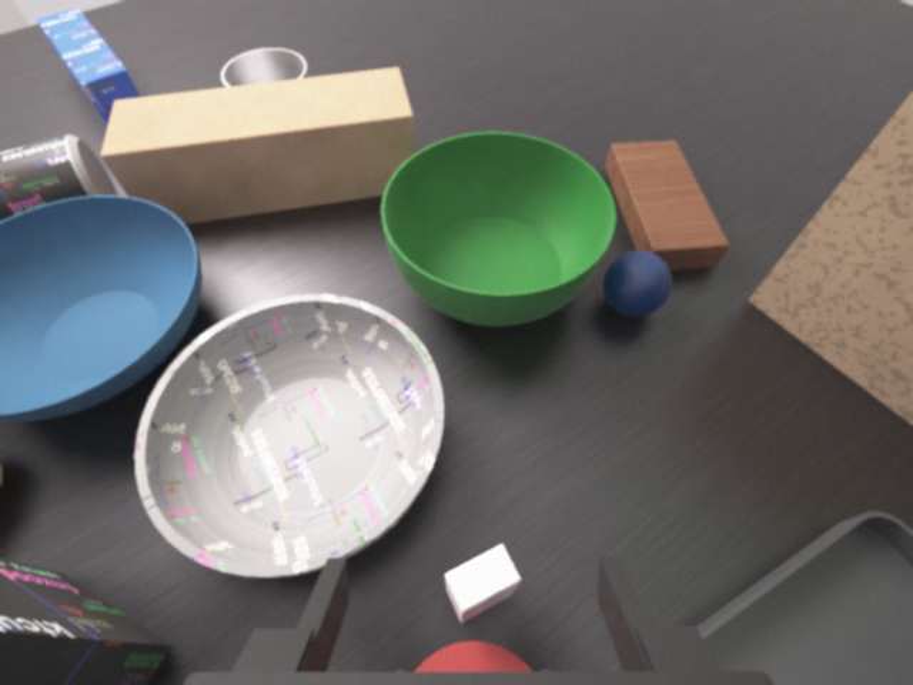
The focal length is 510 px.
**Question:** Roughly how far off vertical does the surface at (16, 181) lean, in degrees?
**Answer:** 55

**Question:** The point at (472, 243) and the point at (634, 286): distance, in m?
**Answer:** 0.120

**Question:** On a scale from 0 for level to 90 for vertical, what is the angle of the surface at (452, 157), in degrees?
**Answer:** 85

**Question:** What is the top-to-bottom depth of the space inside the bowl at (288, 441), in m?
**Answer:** 0.037

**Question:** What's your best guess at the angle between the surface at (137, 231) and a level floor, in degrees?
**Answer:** 50

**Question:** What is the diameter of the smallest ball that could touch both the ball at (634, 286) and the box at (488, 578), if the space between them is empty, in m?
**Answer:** 0.174

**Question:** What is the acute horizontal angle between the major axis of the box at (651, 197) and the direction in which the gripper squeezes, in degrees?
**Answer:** 85

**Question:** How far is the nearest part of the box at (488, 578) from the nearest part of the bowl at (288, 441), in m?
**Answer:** 0.034

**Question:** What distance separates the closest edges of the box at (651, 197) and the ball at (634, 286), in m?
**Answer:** 0.012

